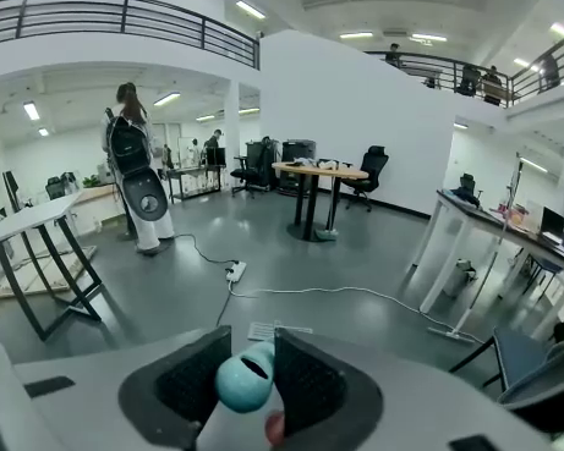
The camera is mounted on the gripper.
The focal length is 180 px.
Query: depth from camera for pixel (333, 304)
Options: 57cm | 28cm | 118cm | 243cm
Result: 118cm
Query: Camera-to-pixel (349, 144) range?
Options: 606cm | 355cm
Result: 355cm
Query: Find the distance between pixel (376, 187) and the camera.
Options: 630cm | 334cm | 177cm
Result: 334cm
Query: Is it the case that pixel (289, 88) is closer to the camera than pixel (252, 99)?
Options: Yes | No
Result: Yes
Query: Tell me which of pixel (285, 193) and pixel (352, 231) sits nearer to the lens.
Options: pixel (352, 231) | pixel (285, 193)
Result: pixel (352, 231)
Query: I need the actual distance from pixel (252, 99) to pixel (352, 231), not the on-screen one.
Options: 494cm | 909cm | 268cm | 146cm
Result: 494cm
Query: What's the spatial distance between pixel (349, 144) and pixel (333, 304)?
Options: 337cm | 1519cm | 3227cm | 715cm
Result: 337cm
